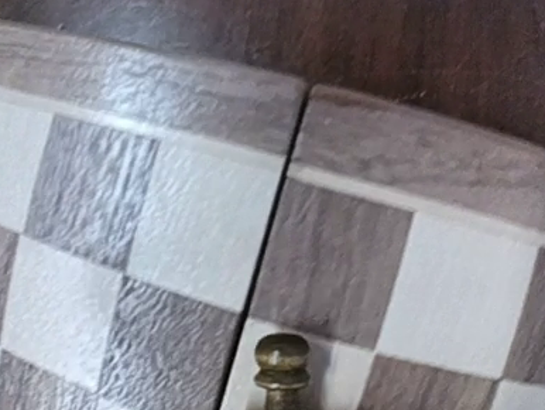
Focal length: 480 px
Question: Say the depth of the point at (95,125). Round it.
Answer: Around 10 cm.

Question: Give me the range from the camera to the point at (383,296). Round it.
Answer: Around 10 cm.

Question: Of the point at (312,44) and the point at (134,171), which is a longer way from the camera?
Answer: The point at (312,44).

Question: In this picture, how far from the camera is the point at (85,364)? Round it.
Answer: Around 10 cm.

